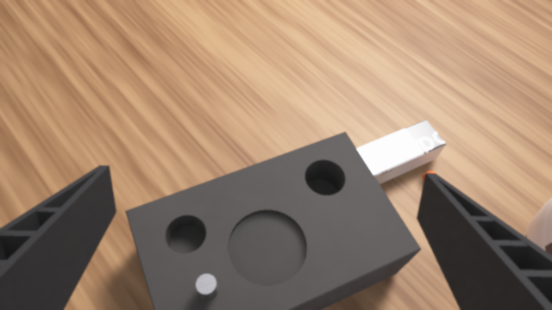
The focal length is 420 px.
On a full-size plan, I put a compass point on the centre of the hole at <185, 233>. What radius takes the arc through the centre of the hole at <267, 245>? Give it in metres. approximately 0.034 m
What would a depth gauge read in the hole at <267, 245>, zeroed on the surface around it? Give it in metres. approximately 0.003 m
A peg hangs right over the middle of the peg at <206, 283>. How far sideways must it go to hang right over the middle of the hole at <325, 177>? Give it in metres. approximately 0.070 m
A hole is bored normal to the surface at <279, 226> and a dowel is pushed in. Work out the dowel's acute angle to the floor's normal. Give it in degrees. approximately 0 degrees
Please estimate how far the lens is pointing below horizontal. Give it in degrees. approximately 58 degrees
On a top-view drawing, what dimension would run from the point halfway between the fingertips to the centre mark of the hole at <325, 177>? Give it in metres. approximately 0.045 m
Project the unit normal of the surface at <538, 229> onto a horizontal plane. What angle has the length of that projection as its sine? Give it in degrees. approximately 86 degrees
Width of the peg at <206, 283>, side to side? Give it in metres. approximately 0.007 m
